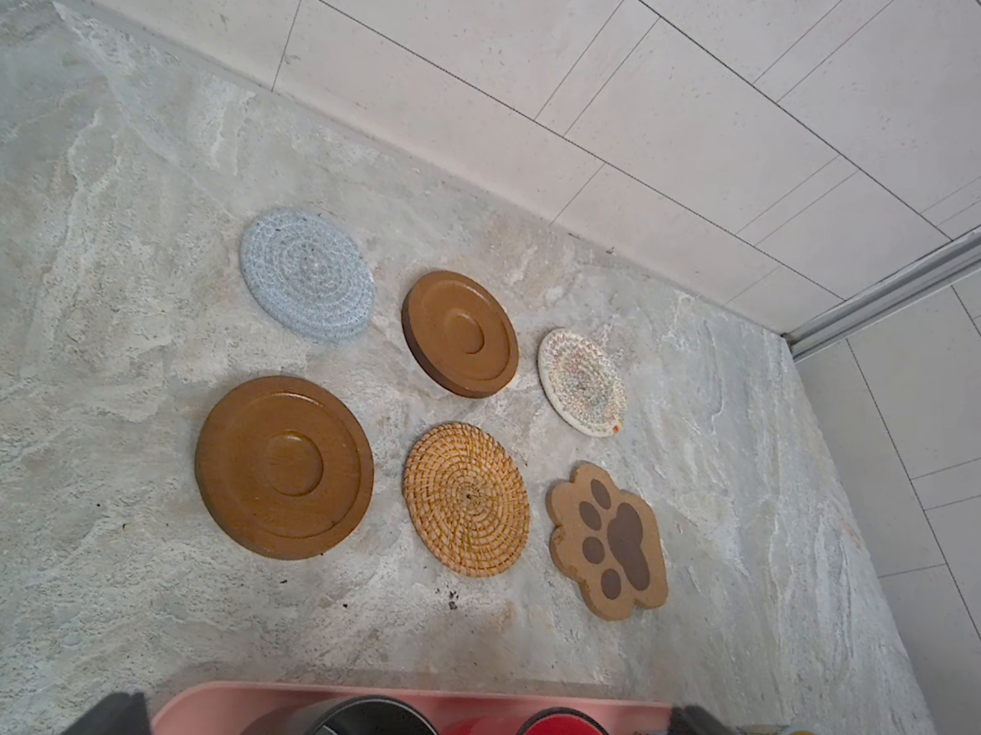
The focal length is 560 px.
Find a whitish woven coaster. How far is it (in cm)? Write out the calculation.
Pixel: (304, 265)
Edges: (246, 230), (369, 317)
Span in pixels = √((369 - 246)² + (317 - 230)²) = 151 px
Physical span ≈ 10.7 cm
Distance = focal length · physical span / span in pixels = 560 · 10.7 / 151 = 39.7 cm
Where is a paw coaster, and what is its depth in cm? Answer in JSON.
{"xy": [605, 537], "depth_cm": 45.7}
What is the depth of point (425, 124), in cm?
55.9
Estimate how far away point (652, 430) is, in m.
0.56
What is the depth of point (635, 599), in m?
0.45
